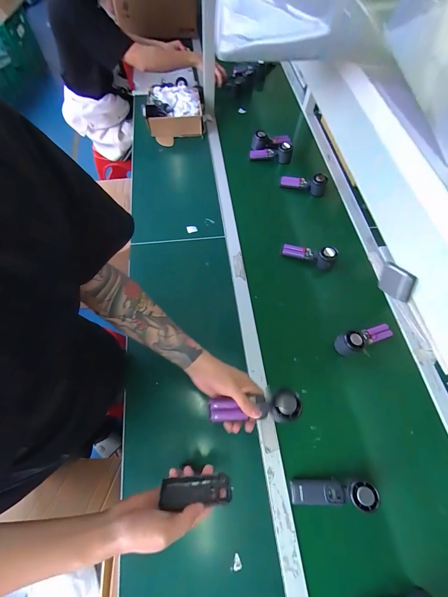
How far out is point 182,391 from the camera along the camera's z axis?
0.719 m

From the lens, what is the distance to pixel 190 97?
1.013m

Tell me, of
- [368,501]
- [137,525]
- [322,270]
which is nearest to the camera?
[137,525]

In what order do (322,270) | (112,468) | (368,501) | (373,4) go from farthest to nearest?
(322,270), (112,468), (368,501), (373,4)

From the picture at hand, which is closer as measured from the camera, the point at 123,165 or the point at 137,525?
the point at 137,525

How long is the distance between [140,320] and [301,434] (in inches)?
17.98

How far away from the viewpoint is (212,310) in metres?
0.852

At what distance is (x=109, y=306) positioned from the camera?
1.372ft

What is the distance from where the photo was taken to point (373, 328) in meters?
0.683

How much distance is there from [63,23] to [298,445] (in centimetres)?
168.6

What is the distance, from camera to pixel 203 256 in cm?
78.5

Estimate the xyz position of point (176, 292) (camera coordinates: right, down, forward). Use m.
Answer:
(-0.155, -0.021, 0.839)

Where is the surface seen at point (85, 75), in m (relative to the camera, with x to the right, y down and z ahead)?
(-0.610, -0.984, 1.140)

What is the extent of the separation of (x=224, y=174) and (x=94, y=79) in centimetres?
80.3

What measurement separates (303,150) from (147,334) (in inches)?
43.13

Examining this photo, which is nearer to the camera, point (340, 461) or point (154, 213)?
point (340, 461)

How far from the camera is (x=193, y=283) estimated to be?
32.13 inches

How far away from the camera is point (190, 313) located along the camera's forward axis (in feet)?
2.853

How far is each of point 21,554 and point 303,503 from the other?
1.520 ft

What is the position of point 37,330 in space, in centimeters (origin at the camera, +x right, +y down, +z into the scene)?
(-18.7, 3.2, 25.9)

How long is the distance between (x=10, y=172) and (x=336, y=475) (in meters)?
0.707

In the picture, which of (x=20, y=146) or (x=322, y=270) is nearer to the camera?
(x=20, y=146)

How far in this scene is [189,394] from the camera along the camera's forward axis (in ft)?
2.424
